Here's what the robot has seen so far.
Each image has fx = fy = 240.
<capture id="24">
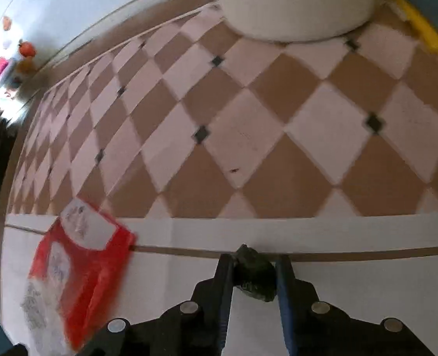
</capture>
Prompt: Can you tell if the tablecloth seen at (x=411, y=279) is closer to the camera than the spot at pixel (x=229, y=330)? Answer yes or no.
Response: Yes.

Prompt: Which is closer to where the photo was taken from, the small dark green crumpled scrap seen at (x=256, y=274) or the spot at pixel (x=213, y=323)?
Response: The spot at pixel (x=213, y=323) is in front.

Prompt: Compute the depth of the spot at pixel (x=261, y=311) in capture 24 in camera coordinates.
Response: The camera is 10.8 centimetres from the spot at pixel (x=261, y=311) in capture 24.

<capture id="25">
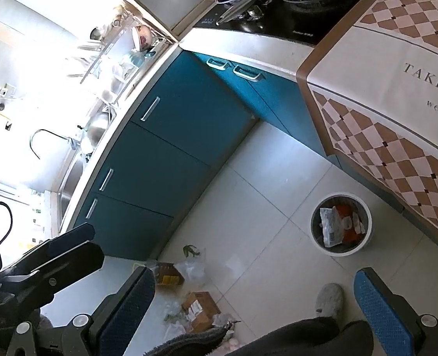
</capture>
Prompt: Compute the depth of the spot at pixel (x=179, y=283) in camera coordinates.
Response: 141.6 centimetres or so.

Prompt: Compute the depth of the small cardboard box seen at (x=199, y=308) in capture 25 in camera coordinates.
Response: I'd estimate 122.0 centimetres.

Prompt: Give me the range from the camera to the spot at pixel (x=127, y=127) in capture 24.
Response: About 20.1 centimetres.

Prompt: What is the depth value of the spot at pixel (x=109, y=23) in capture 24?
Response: That's 30.6 centimetres.

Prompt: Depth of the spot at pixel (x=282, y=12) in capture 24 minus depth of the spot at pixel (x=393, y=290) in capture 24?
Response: My estimate is 5.1 centimetres.

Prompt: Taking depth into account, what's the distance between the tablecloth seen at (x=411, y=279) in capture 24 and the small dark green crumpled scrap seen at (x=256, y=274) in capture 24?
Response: My estimate is 8.0 centimetres.

